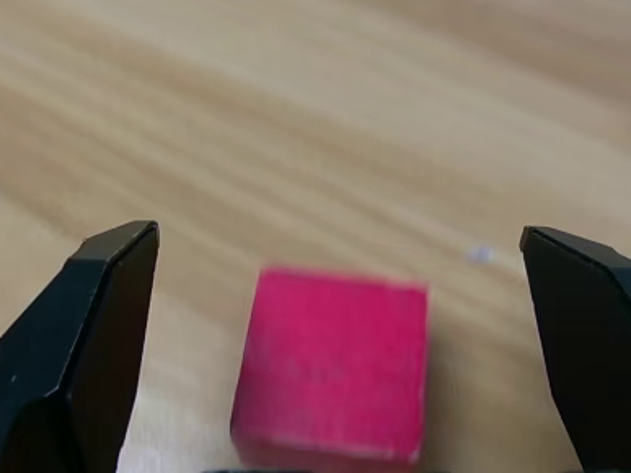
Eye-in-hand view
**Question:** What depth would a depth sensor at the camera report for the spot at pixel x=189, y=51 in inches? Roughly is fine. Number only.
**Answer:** 10

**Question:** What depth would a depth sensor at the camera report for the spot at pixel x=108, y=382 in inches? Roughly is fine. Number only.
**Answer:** 4

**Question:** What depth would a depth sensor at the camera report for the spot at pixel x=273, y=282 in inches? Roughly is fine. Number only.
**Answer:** 6

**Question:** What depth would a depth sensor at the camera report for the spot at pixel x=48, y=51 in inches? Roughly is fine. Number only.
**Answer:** 10

